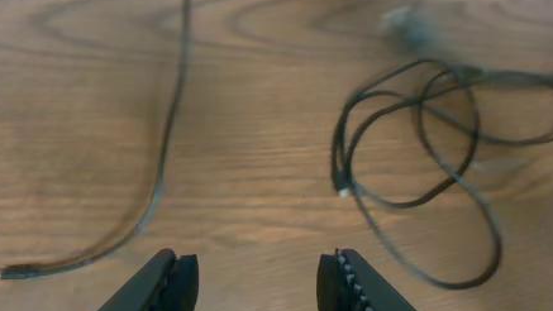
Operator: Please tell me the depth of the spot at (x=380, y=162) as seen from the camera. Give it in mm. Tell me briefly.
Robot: 458 mm from the camera.
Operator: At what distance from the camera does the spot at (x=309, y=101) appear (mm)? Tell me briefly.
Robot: I'd say 458 mm.
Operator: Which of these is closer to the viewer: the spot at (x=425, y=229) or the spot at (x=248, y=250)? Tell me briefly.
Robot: It's the spot at (x=248, y=250).
